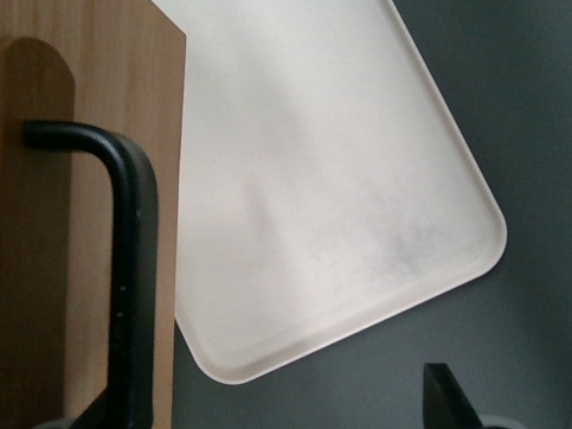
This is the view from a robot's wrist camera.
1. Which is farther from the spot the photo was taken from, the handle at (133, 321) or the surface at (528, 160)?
The surface at (528, 160).
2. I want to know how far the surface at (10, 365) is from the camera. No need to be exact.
5 in.
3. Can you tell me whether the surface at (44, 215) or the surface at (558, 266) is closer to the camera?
The surface at (44, 215).
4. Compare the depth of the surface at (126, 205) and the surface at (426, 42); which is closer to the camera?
The surface at (126, 205).
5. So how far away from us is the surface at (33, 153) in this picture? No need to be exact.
5 in.
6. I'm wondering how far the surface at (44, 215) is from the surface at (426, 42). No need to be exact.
12 in.
